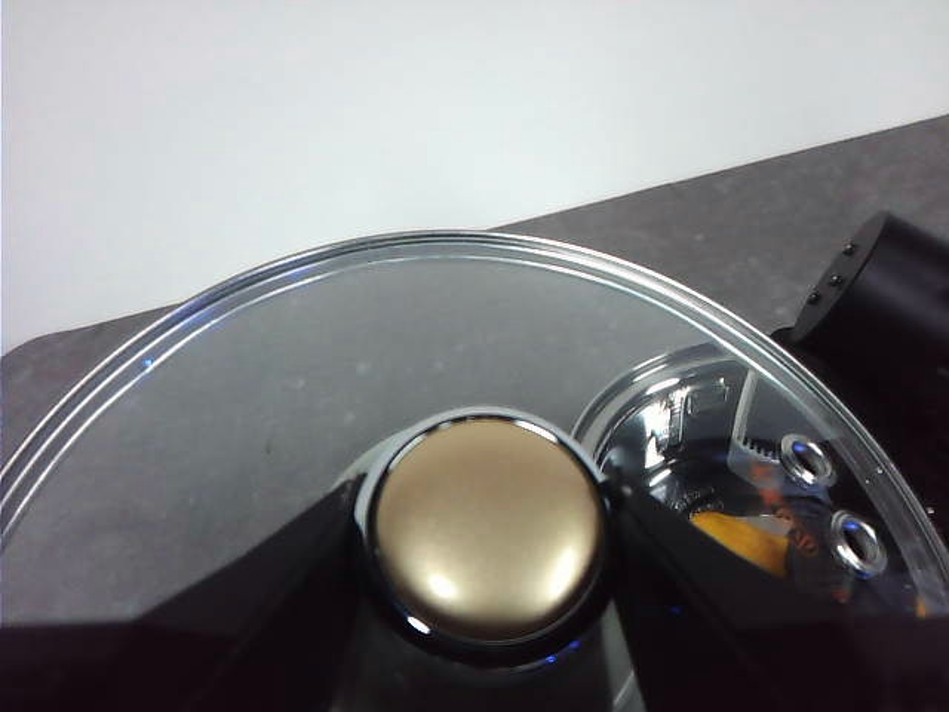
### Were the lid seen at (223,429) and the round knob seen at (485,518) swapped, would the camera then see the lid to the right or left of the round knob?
right

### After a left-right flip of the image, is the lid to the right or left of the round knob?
right

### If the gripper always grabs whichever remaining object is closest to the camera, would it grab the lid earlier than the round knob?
no

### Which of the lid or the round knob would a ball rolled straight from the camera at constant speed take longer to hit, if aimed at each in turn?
the lid

